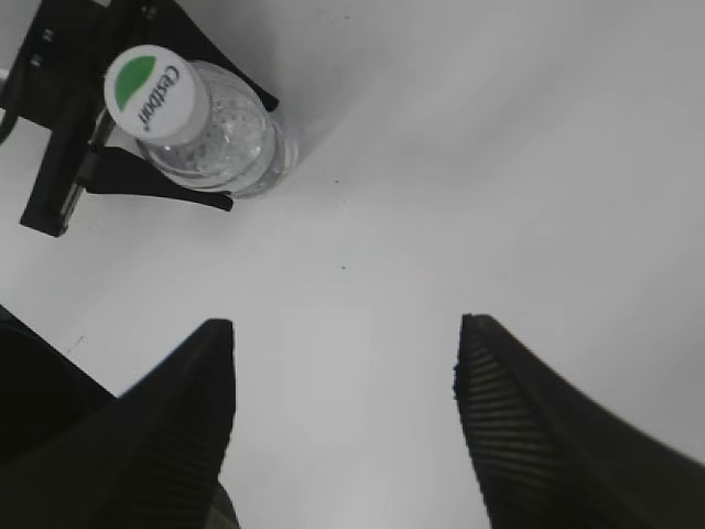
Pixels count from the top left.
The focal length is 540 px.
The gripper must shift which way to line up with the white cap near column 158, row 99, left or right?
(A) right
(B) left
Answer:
B
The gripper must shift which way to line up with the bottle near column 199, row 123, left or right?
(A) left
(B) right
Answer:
A
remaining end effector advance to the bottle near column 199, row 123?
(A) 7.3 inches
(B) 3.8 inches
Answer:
B
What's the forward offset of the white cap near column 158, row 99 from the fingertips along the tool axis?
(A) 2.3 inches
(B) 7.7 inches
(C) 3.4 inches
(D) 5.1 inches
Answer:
C
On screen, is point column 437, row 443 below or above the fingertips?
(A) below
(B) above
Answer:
A
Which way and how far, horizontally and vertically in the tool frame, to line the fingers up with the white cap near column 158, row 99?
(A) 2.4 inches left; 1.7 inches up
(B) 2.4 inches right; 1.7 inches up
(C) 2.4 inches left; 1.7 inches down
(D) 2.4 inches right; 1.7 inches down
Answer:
A
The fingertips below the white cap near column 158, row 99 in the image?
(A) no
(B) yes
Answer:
B
